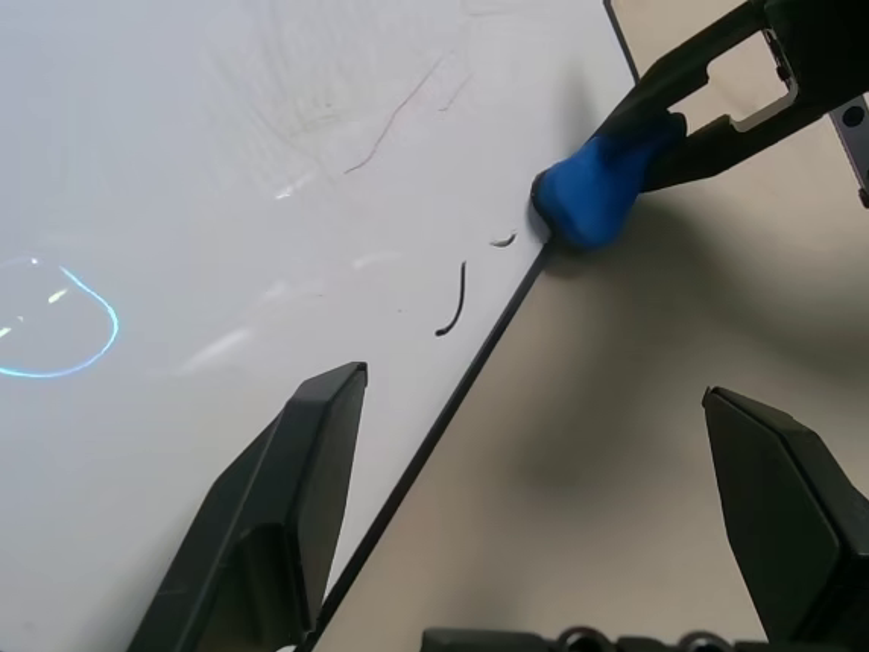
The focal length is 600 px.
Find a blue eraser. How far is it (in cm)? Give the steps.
Position in the image: (585, 196)
Edge pixels: (550, 225), (684, 132)
Size in the image = √((684 - 550)² + (225 - 132)²) = 163 px
Actual size ≈ 6.7 cm
Depth = focal length × actual size / size in the image = 600 × 6.7 / 163 = 24.7 cm
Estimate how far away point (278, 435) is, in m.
0.092
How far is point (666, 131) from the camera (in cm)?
24.2
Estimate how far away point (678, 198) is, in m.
0.286
